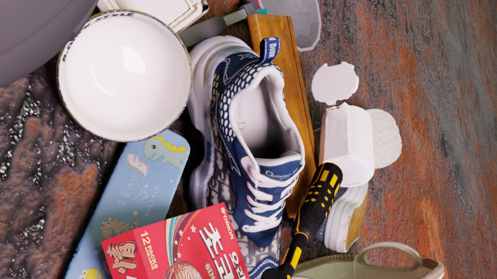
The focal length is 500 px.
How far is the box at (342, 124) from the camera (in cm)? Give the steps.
Edge pixels: (337, 64), (350, 187)
True span across the view ~ 17.7 cm
Span in pixels = sqrt((350 - 337)**2 + (187 - 64)**2) = 124 px
Depth = focal length * true span / span in pixels = 500 * 17.7 / 124 = 71.4 cm
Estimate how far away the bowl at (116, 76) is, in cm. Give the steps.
Edge pixels: (57, 76), (191, 76)
True span across the view ~ 12.5 cm
Span in pixels = 191 - 57 = 134 px
Depth = focal length * true span / span in pixels = 500 * 12.5 / 134 = 46.6 cm
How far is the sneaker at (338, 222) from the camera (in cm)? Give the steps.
Edge pixels: (367, 183), (330, 249)
True span across the view ~ 11.2 cm
Span in pixels = sqrt((367 - 330)**2 + (249 - 183)**2) = 76 px
Depth = focal length * true span / span in pixels = 500 * 11.2 / 76 = 73.7 cm
